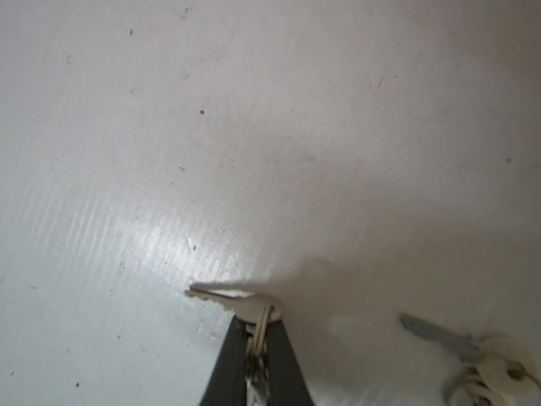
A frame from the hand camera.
1. Tell me the distance from the viewpoint to the silver key at (249, 305).
0.101 meters.
2. What translation, sideways and vertical only, points the jaws at the silver key at (249, 305)?
0.002 meters to the left and 0.001 meters up.
